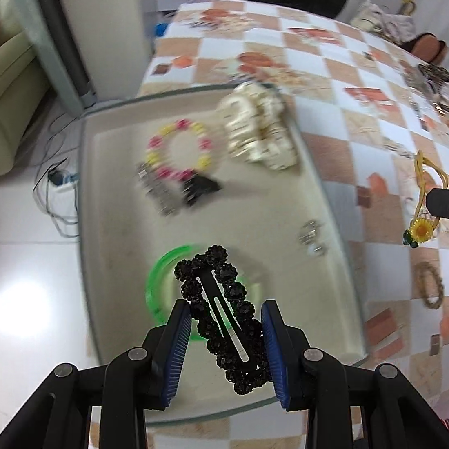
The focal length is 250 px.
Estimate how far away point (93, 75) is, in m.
0.778
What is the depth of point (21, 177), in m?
0.803
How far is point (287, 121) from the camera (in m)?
0.231
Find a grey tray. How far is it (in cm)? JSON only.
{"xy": [325, 211], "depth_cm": 21.1}
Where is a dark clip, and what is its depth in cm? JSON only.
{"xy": [199, 188], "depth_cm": 21.4}
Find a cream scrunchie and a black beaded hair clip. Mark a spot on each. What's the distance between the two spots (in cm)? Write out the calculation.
Cream scrunchie: pixel (256, 127), depth ≈ 21.1 cm
Black beaded hair clip: pixel (221, 290), depth ≈ 12.2 cm
Gap in the image plane ≈ 13.1 cm
Depth gap = 21.1 - 12.2 = 8.9 cm
Total distance = √(gap in the image plane² + depth gap²) = √(13.1² + 8.9²) = 15.8 cm
